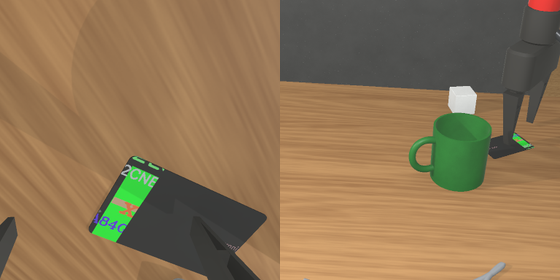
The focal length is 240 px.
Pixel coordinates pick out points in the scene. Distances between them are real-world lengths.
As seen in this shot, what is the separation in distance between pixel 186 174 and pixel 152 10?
0.077 meters

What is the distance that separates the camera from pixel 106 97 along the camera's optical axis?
0.345ft

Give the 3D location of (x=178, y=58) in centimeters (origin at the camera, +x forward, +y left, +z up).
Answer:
(10.3, -1.6, 3.4)

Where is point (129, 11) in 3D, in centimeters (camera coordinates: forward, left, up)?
(9.4, 0.4, 5.0)

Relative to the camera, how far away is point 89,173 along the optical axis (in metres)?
0.119

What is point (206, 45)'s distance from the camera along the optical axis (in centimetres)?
10.3

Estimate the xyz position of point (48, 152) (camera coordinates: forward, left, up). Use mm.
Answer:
(111, 45, -6)

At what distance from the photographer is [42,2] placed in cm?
8.8

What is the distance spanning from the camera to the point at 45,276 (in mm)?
142

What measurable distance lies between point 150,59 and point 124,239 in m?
0.099

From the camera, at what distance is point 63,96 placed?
10.3cm

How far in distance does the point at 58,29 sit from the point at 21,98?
3.4cm

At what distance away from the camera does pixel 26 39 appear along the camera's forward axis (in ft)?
0.301

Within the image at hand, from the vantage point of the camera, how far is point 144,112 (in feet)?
0.362

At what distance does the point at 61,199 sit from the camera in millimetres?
122
